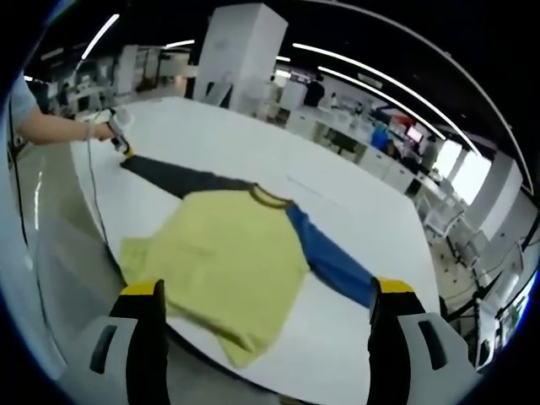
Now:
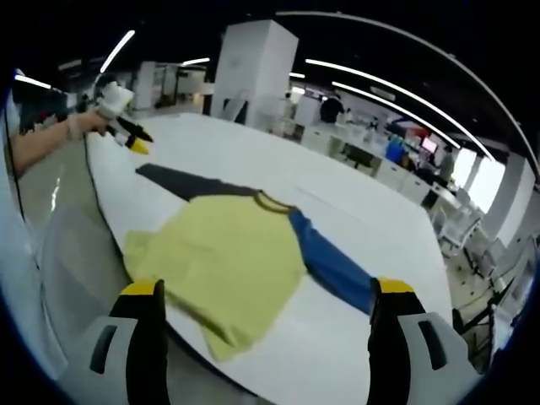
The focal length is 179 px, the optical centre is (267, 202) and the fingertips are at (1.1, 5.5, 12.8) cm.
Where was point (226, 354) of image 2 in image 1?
[245, 359]
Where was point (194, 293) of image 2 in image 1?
[203, 302]
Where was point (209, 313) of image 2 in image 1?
[223, 323]
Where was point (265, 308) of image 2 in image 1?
[274, 310]
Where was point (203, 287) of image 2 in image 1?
[212, 295]
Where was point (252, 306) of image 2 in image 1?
[263, 310]
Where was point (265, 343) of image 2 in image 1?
[277, 346]
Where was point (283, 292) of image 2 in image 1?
[290, 292]
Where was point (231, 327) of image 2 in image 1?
[248, 335]
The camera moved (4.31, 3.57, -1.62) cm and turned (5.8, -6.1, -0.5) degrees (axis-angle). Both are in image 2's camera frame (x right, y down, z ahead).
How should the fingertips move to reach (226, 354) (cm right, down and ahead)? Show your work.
Same point in image 1: (245, 359)
Lens distortion: too large to triangulate
Depth ≈ 18.5 cm
Right of the camera ≈ -5.8 cm
Down from the camera ≈ 21.8 cm
Offset = (right, down, depth) - fingertips = (-5.8, 21.8, 18.5) - (1.1, 5.5, 12.8) = (-6.9, 16.3, 5.7) cm
Between the fingers? no
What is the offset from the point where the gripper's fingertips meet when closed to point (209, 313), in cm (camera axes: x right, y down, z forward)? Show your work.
Same point in image 1: (223, 323)
Lens distortion: too large to triangulate
Depth ≈ 22.2 cm
Right of the camera ≈ -8.6 cm
Down from the camera ≈ 16.6 cm
Offset = (right, down, depth) - fingertips = (-8.6, 16.6, 22.2) - (1.1, 5.5, 12.8) = (-9.7, 11.1, 9.4) cm
Between the fingers? no
